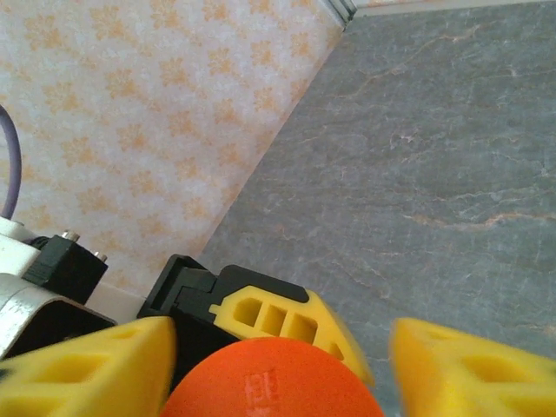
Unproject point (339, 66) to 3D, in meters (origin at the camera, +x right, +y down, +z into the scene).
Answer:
(0.111, -0.269, 0.653)

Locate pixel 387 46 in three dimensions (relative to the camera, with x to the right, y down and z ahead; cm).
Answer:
(18.3, -27.6, 58.4)

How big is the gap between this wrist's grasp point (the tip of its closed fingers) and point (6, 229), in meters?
0.099

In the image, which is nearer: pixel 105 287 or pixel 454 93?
pixel 454 93

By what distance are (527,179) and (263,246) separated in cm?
38.5

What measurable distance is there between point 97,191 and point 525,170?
2.188 feet

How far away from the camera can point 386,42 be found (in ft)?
1.936

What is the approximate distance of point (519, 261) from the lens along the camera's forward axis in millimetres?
321

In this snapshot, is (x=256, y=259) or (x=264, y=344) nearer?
(x=264, y=344)

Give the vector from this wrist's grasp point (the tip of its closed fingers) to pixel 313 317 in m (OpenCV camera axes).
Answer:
(0.012, 0.007, 0.036)

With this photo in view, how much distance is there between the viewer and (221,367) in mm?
72

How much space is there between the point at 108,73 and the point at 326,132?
38.8 centimetres

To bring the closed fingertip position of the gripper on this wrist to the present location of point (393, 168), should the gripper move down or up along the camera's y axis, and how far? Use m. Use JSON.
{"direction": "up", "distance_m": 0.087}

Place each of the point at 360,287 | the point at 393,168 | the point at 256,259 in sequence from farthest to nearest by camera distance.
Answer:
the point at 256,259 → the point at 393,168 → the point at 360,287

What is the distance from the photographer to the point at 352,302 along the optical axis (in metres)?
0.426

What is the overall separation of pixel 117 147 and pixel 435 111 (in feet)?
1.776

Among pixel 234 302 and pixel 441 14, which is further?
pixel 441 14

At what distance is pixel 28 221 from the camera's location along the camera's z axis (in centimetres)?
59.8

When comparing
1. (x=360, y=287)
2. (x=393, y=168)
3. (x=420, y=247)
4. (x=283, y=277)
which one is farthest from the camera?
(x=283, y=277)

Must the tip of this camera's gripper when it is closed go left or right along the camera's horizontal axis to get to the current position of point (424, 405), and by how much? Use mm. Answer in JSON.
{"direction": "right", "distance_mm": 32}

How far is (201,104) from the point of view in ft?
2.221

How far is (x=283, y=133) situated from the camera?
689 millimetres

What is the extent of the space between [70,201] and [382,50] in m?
0.623

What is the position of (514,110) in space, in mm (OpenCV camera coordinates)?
(267, -109, 385)

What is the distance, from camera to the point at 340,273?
0.457 metres

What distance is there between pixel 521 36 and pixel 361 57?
10.15 inches

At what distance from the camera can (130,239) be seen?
0.706 meters
